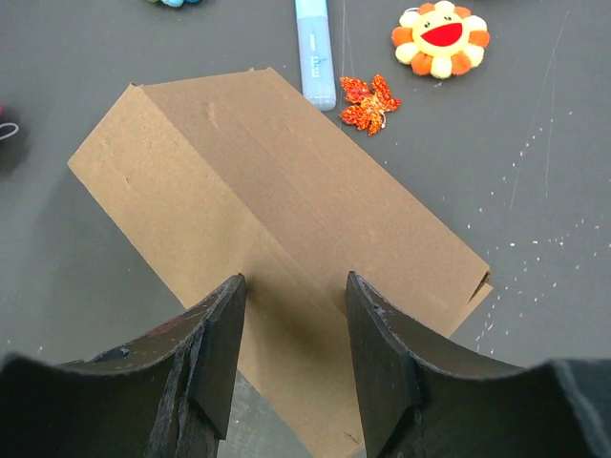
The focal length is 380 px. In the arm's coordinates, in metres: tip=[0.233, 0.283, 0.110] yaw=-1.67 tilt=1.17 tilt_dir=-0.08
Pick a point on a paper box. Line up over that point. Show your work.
Paper box: pixel (221, 174)
Going straight down, the gripper lands at: (296, 282)
Offset right in the image ≈ -0.030 m
Offset up in the image ≈ 0.043 m
Image right, in the arm's axes = (cos(yaw), sin(yaw)) = (cos(-1.67), sin(-1.67)) = (-0.099, -0.995)
Image up, in the arm's axes = (-sin(yaw), cos(yaw)) = (0.995, -0.099)
Move = offset right × image right + offset up × image up = -0.030 × (-0.099, -0.995) + 0.043 × (0.995, -0.099) = (0.046, 0.026) m
Goal = tip + move = (0.233, 0.283) + (0.046, 0.026) = (0.279, 0.309) m
Distance to move = √(0.046² + 0.026²) = 0.053 m
Lined up to begin with (within 0.02 m)? 0.053 ≥ 0.02, so no
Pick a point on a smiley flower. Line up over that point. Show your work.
Smiley flower: pixel (440, 38)
Going straight down, the gripper lands at: (296, 282)
Offset right in the image ≈ 0.099 m
Offset up in the image ≈ 0.187 m
Image right, in the arm's axes = (cos(yaw), sin(yaw)) = (cos(-1.67), sin(-1.67)) = (-0.099, -0.995)
Image up, in the arm's axes = (-sin(yaw), cos(yaw)) = (0.995, -0.099)
Move = offset right × image right + offset up × image up = 0.099 × (-0.099, -0.995) + 0.187 × (0.995, -0.099) = (0.176, -0.117) m
Goal = tip + move = (0.233, 0.283) + (0.176, -0.117) = (0.409, 0.166) m
Distance to move = √(0.176² + (-0.117)²) = 0.211 m
Lined up to begin with (within 0.02 m)? 0.211 ≥ 0.02, so no
